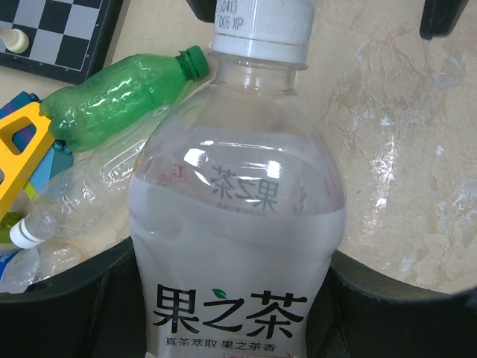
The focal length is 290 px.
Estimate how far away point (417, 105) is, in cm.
26.9
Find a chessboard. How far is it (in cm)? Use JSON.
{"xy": [68, 33], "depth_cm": 31.9}
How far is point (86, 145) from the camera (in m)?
0.27
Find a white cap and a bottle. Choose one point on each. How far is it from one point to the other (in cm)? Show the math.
White cap: pixel (270, 30), depth ~ 7.9 cm
Bottle: pixel (88, 112), depth ~ 26.4 cm
Offset across the image ~ 15.1 cm
Depth offset = 26.4 - 7.9 = 18.5 cm
Straight-line distance = sqrt(offset across the image**2 + depth offset**2) = sqrt(15.1**2 + 18.5**2) = 23.9 cm
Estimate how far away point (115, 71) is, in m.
0.27
